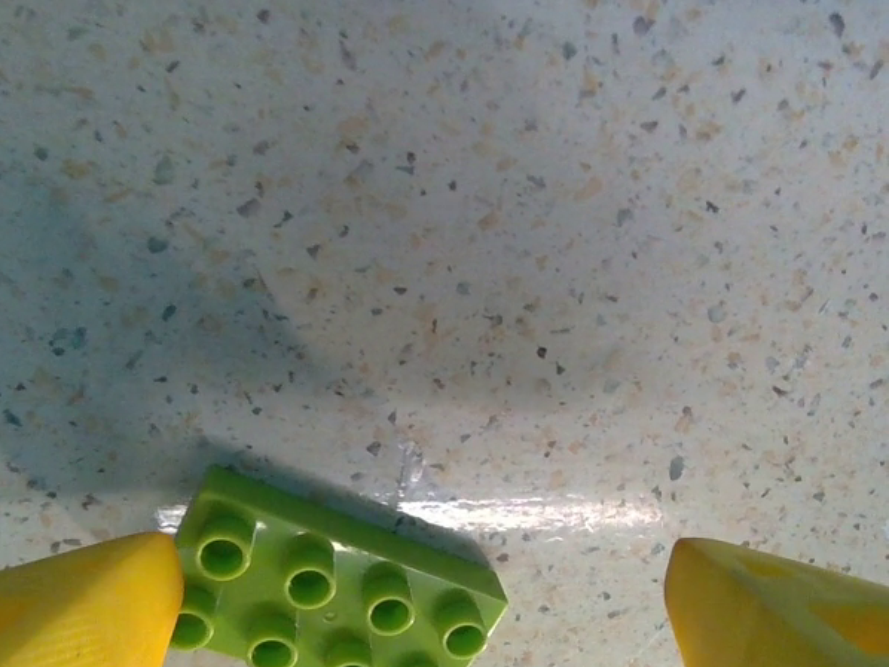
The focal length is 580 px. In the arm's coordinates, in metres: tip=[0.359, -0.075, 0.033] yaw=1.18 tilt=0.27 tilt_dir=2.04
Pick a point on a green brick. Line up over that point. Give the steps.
Green brick: pixel (332, 602)
Going straight down, the gripper lands at: (402, 499)
Error right in the image: about -0.015 m
Error up in the image: about -0.014 m
Image right, in the arm's axes = (cos(yaw), sin(yaw)) = (cos(1.18), sin(1.18)) = (0.381, 0.925)
Image up, in the arm's axes = (-sin(yaw), cos(yaw)) = (-0.925, 0.381)
Move = error right * image right + error up * image up = -0.015 * (0.381, 0.925) + (-0.014) * (-0.925, 0.381) = (0.007, -0.019) m
Target = tip + move = (0.359, -0.075) + (0.007, -0.019) = (0.366, -0.094) m
Distance to move = sqrt(0.007^2 + (-0.019)^2) = 0.02025 m
Lined up to begin with (within 0.02 m)? 0.02025 >= 0.02, so no
